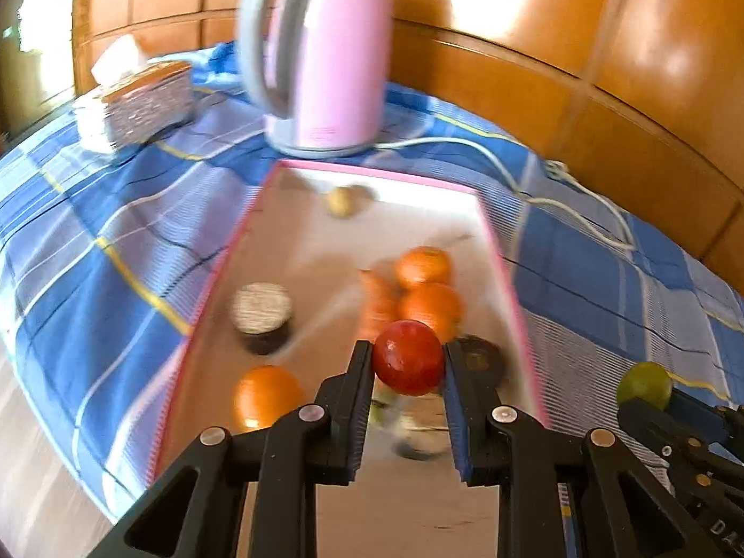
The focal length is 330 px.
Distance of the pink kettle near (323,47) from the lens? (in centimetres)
25.4 centimetres

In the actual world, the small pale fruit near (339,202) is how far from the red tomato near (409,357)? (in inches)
7.1 inches

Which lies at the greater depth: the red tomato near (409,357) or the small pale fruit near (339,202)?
the small pale fruit

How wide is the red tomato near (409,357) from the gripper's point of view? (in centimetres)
2.4 centimetres

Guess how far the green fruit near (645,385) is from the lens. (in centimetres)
12.4 centimetres

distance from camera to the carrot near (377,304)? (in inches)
7.6 inches

